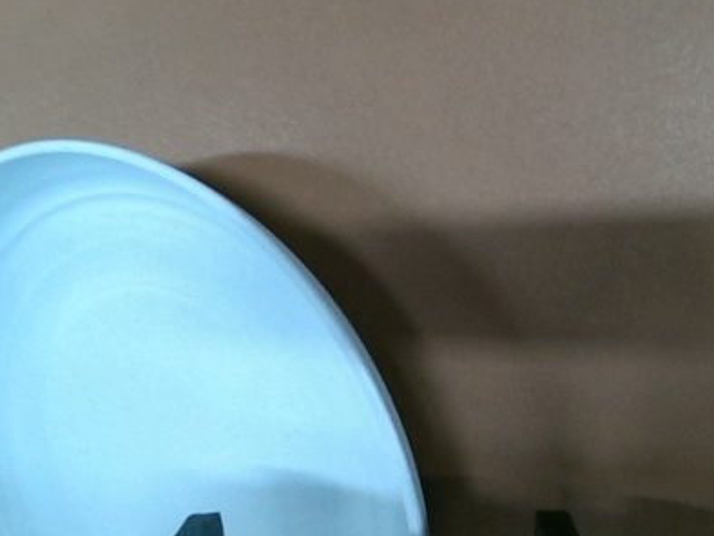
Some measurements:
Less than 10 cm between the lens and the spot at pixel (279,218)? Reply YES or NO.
NO
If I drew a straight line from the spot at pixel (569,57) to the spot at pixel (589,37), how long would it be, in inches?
0.2 in
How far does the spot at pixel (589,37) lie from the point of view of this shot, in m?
0.149 m
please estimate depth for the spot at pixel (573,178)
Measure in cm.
15.4 cm
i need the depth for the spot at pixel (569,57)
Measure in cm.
15.2 cm
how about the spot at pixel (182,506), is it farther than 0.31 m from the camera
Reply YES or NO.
NO
